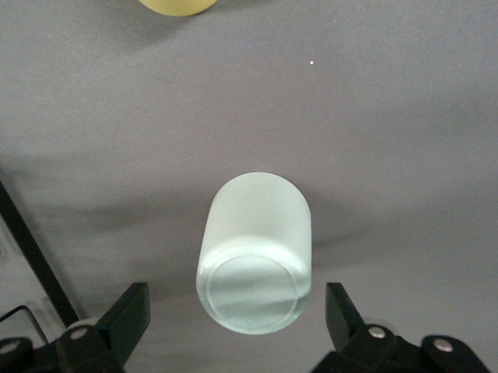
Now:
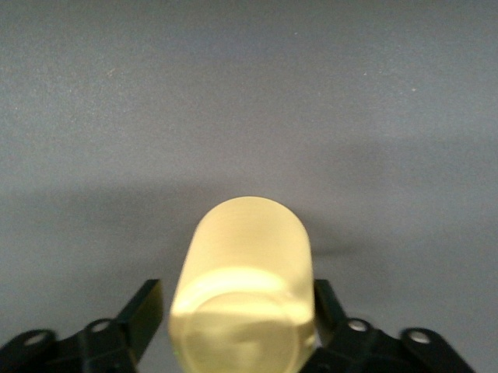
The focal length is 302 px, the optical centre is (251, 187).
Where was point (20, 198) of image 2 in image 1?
out of view
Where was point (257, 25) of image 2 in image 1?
out of view
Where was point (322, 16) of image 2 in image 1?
out of view
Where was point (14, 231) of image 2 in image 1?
out of view
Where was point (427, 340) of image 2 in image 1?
on the gripper
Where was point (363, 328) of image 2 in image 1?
on the gripper
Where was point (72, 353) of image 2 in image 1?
on the gripper
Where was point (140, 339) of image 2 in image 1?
on the gripper
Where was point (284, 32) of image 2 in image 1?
out of view
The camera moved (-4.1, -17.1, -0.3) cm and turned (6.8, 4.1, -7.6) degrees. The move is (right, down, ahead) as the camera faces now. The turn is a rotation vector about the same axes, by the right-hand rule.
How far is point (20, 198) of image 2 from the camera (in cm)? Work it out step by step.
Same point in image 1: out of view, so can't triangulate
Depth by eye ~ 18.4 cm
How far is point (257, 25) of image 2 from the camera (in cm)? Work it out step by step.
Same point in image 1: out of view, so can't triangulate
Depth by eye ~ 16.5 cm
